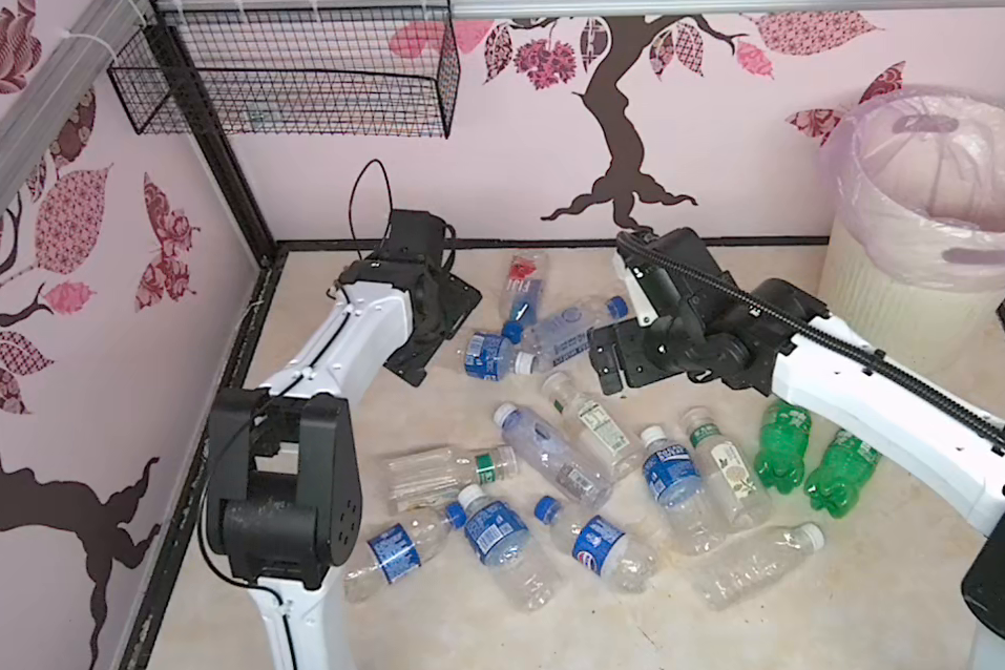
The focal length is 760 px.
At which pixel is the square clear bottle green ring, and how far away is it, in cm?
(424, 477), 95.3 cm
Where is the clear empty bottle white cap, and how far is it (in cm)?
(720, 577), 88.1 cm
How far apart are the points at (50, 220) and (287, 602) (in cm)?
51.1
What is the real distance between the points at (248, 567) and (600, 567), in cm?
40.4
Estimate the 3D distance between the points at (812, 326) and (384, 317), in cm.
35.6
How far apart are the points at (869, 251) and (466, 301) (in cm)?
49.2
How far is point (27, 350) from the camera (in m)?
0.76
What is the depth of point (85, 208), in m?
0.84
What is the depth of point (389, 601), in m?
0.87
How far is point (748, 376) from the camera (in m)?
0.60
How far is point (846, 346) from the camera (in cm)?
55.6
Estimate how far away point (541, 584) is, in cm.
82.5
